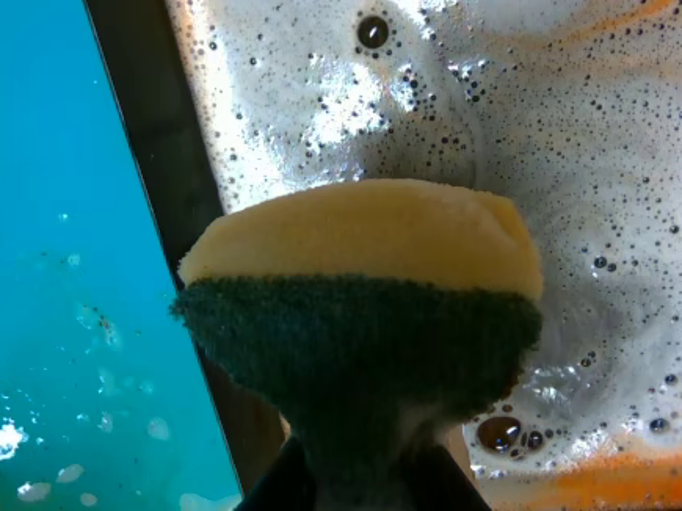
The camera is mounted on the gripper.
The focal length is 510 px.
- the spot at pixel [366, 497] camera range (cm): 7.5
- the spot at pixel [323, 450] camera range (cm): 7.5
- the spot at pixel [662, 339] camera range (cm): 16.1
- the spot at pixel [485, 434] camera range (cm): 18.3
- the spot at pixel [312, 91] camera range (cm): 15.4
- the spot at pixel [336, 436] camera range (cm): 7.5
